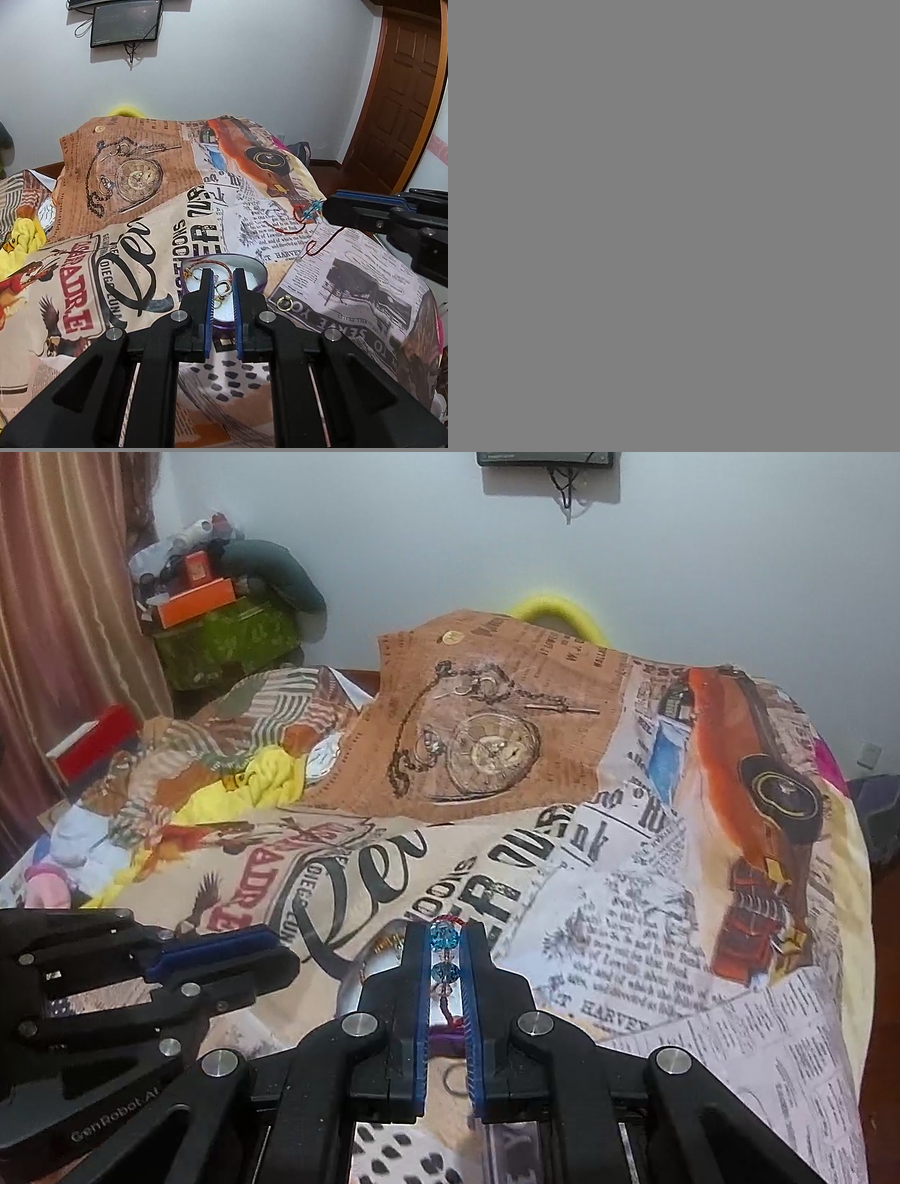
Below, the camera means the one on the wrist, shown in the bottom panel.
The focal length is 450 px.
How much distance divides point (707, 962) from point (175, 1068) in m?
0.319

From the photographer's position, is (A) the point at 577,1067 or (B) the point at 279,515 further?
(B) the point at 279,515

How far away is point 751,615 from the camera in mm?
1007

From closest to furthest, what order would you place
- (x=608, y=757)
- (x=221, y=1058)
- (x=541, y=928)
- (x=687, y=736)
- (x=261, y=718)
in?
(x=221, y=1058), (x=541, y=928), (x=608, y=757), (x=687, y=736), (x=261, y=718)

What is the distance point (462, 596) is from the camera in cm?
137.5

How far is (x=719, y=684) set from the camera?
2.048ft

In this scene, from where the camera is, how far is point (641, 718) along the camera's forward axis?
1.911 feet

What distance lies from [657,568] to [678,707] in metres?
0.736

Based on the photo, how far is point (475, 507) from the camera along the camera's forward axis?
114.8 cm

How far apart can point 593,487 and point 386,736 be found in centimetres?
102.6

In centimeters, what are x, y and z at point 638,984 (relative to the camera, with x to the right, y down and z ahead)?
(12.9, 11.2, 26.8)

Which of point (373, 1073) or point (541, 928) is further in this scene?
point (541, 928)

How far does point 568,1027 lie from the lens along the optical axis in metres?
0.076

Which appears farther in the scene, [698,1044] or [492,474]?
[492,474]

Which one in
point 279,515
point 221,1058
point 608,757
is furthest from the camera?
point 279,515

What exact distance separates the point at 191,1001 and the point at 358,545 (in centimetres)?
164.3

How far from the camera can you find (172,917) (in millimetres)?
339

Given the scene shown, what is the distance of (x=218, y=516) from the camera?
1268 millimetres

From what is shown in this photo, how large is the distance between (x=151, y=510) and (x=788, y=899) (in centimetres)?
251.3

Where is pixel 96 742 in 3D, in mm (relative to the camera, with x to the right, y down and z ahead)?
(-961, -212, 924)

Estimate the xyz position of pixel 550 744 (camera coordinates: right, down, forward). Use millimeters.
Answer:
(128, -95, 554)

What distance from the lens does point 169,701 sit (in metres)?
1.576

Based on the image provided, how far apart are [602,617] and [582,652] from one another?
2.141 feet
